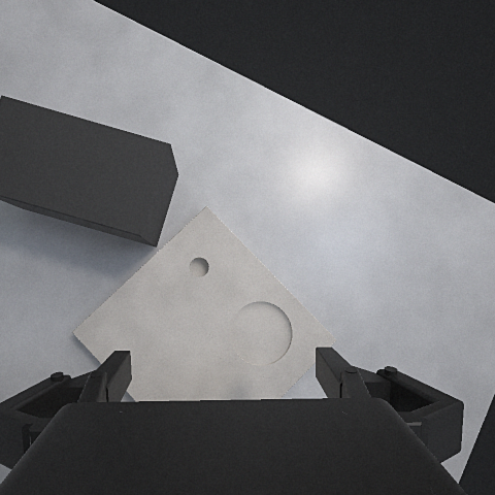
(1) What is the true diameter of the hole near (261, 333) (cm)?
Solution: 4 centimeters.
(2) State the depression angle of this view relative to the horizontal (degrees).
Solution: 81 deg.
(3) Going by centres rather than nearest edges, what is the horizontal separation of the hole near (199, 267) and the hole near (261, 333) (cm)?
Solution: 6 centimeters.
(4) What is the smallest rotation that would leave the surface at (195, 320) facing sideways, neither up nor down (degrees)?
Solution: 90 deg.
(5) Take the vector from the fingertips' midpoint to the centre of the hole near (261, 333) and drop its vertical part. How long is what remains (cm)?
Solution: 3 centimeters.
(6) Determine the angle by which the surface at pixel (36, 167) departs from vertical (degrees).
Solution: 90 deg.
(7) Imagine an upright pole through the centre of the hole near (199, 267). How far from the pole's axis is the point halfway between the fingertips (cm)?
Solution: 5 centimeters.
